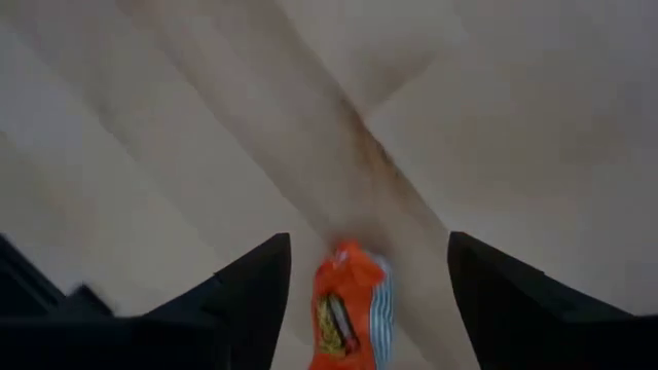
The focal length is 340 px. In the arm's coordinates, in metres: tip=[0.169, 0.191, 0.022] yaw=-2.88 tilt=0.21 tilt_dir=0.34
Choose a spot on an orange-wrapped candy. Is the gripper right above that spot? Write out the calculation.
Orange-wrapped candy: pixel (350, 303)
Going straight down, the gripper lands at: (373, 209)
Gap right in the image ≈ -0.004 m
Gap up in the image ≈ -0.028 m
Image right, in the arm's axes = (cos(yaw), sin(yaw)) = (cos(-2.88), sin(-2.88)) = (-0.966, -0.259)
Image up, in the arm's axes = (-sin(yaw), cos(yaw)) = (0.259, -0.966)
Move = gap right × image right + gap up × image up = -0.004 × (-0.966, -0.259) + (-0.028) × (0.259, -0.966) = (-0.003, 0.028) m
New position = tip + move = (0.169, 0.191) + (-0.003, 0.028) = (0.166, 0.219) m
Length of the move = √((-0.003)² + 0.028²) = 0.028 m
Lined up (within 0.02 m)? 0.028 ≥ 0.02, so no
